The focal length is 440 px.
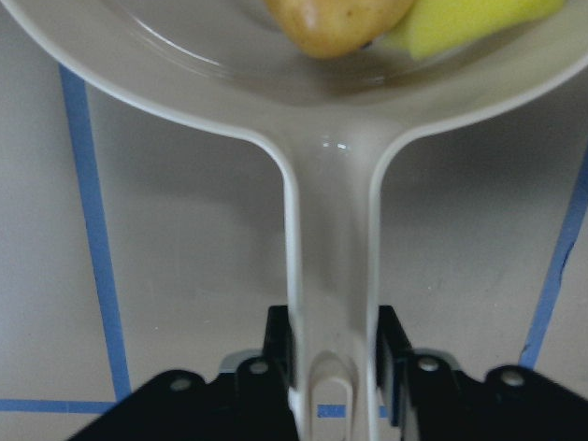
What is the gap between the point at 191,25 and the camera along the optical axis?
0.175 meters

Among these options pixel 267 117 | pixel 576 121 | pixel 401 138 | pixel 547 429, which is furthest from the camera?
pixel 576 121

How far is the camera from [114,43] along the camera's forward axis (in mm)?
160

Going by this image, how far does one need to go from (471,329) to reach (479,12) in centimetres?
16.5

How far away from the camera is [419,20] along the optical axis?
0.532ft

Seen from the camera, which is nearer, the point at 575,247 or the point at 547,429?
the point at 547,429

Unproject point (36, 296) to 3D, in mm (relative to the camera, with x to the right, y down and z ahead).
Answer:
(-136, 40, 232)

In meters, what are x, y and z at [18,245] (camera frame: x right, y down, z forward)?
(-0.138, 0.012, 0.220)

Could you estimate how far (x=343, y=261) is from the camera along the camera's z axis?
15.6cm

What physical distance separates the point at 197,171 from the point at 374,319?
0.109 metres

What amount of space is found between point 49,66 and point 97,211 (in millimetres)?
67

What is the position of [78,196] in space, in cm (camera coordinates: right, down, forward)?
(-10.3, -1.1, 21.0)

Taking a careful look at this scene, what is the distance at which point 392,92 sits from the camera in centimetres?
17.7

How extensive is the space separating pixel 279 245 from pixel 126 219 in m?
0.076

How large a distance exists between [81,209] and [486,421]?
19.4 centimetres

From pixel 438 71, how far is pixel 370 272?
9.0 cm

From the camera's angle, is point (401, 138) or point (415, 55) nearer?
point (401, 138)

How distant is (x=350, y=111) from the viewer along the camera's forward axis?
0.166m

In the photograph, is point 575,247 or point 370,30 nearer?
point 370,30

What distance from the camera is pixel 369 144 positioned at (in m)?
0.147

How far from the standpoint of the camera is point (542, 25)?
6.04 inches

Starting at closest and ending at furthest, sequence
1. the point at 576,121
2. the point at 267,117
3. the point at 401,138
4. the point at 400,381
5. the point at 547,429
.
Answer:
the point at 547,429 < the point at 400,381 < the point at 401,138 < the point at 267,117 < the point at 576,121

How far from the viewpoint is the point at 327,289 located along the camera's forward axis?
15.7 centimetres
